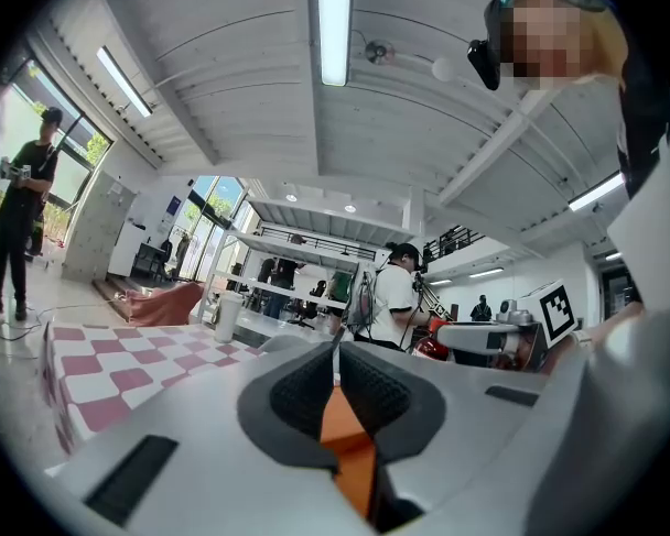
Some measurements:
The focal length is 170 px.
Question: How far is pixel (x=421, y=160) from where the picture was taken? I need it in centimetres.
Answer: 175.5

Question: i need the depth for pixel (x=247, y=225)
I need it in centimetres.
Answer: 699.5

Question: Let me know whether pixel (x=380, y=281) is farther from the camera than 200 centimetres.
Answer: no

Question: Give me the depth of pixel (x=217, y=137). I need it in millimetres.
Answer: 1813

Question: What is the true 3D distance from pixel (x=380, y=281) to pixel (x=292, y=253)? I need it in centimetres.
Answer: 113.5

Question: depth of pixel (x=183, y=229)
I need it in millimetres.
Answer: 3738

